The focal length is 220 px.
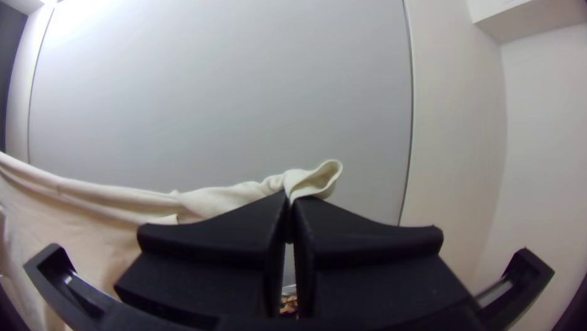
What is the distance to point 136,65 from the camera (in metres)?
0.512

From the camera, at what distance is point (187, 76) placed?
0.559 m

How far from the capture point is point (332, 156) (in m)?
0.697

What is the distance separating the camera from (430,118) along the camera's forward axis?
732 millimetres

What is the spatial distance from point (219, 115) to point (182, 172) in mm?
215

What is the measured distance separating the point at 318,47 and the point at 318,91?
0.151m

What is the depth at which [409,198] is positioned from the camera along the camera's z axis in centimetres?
79.0

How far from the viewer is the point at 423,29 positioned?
1.997 ft

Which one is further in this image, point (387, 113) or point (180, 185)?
point (387, 113)

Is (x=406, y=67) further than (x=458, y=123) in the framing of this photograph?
Yes

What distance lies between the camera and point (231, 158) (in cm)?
63.4

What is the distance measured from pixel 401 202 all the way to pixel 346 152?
0.339m

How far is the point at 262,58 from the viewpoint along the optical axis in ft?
1.960

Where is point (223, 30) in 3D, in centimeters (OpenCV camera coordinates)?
(-22.0, -41.3, 55.2)

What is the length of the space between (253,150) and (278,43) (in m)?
0.343

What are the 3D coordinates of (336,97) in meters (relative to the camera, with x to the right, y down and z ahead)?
(0.142, -0.218, 0.666)

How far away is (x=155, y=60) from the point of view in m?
0.525

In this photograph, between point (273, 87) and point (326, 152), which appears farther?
point (326, 152)

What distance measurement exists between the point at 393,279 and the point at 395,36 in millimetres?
896

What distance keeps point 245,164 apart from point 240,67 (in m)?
0.296

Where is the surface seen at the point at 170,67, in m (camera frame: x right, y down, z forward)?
(-0.384, -0.291, 0.542)
